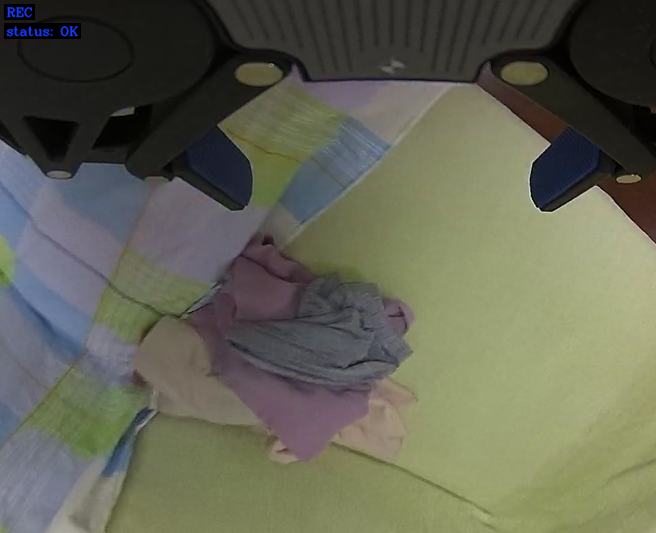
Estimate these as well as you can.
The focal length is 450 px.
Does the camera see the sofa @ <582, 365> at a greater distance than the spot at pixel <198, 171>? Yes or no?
yes

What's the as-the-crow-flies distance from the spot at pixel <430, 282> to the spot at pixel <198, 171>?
roughly 0.467m

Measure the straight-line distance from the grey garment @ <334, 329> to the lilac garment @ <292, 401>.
roughly 0.106m

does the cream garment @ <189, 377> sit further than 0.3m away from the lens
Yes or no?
yes

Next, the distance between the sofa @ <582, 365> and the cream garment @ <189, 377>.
roughly 0.547m

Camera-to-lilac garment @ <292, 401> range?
roughly 0.544m

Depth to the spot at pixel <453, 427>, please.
roughly 0.619m

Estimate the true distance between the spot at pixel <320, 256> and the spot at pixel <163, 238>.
roughly 0.196m

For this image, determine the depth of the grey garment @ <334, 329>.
roughly 0.546m

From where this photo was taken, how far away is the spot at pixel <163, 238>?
roughly 0.529m

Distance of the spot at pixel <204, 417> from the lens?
roughly 0.576m

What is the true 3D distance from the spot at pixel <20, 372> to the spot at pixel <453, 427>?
roughly 0.621m

